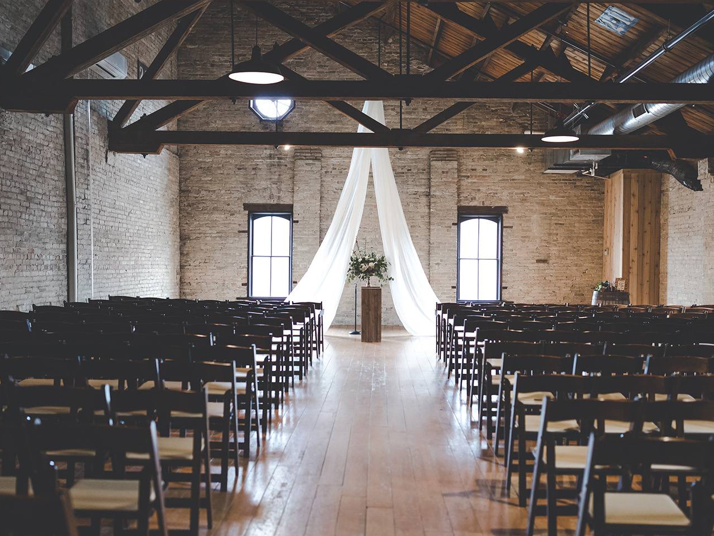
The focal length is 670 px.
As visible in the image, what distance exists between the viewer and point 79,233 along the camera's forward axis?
10673 mm

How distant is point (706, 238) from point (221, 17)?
1171cm

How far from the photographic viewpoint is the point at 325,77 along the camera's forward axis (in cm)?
1612

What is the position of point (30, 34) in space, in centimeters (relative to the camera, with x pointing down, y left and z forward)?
(-306, 428, 879)

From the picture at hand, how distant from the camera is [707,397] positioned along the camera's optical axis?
4328 millimetres

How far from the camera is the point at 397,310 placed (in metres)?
13.5

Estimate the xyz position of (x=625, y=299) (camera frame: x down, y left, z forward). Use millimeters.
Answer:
(642, -5501, 13916)

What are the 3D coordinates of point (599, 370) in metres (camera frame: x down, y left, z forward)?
(0.69, -1.65, 4.60)

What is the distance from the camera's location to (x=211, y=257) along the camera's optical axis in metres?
16.3

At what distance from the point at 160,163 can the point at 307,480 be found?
11843mm

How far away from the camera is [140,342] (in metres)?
5.32

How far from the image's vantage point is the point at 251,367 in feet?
15.8

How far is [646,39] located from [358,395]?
699 centimetres

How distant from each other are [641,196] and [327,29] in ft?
28.4

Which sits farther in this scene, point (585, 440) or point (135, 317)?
point (135, 317)

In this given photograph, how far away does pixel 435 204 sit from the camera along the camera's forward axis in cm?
1611

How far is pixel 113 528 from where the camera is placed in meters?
3.33

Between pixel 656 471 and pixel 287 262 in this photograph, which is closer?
pixel 656 471

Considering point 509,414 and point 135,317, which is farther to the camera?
point 135,317

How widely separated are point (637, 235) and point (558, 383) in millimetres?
12360

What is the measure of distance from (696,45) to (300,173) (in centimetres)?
898

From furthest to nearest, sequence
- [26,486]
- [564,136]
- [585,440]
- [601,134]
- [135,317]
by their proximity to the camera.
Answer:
1. [601,134]
2. [564,136]
3. [135,317]
4. [585,440]
5. [26,486]

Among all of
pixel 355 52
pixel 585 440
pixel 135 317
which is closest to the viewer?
pixel 585 440
